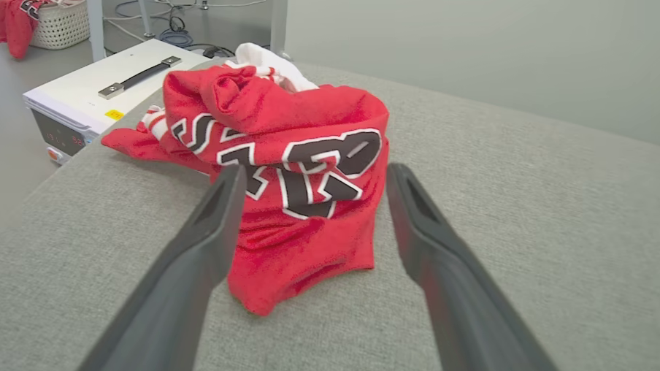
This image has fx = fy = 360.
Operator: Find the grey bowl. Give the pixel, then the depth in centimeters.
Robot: No grey bowl in this image.
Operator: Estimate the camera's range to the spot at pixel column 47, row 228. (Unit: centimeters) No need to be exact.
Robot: 23
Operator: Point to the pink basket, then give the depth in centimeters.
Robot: Pink basket not found.
